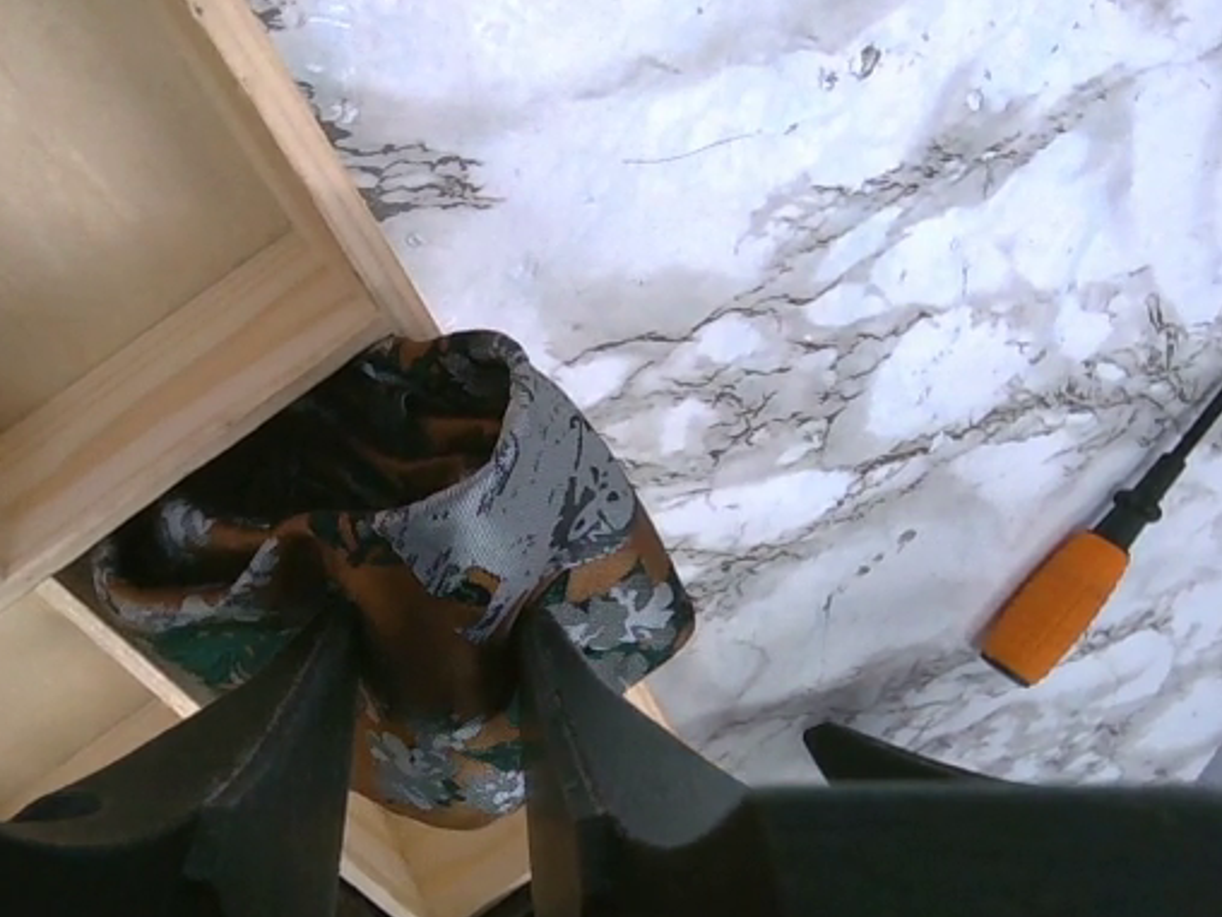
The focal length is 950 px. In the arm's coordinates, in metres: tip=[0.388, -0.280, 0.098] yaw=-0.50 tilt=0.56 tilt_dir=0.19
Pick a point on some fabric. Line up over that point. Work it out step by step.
Fabric: pixel (410, 458)
Going straight down, the gripper lands at: (436, 627)
Offset right in the picture ≈ 0.001 m
Offset up in the picture ≈ 0.022 m
Picture right, in the arm's axes = (cos(yaw), sin(yaw)) = (cos(-0.50), sin(-0.50)) = (0.878, -0.479)
Picture up, in the arm's axes = (-sin(yaw), cos(yaw)) = (0.479, 0.878)
Move = offset right * picture right + offset up * picture up = 0.001 * (0.878, -0.479) + 0.022 * (0.479, 0.878) = (0.011, 0.019) m
Goal = tip + move = (0.388, -0.280) + (0.011, 0.019) = (0.399, -0.261) m
Distance to move = sqrt(0.011^2 + 0.019^2) = 0.022 m
Already lined up (within 0.02 m)? 0.022 >= 0.02, so no
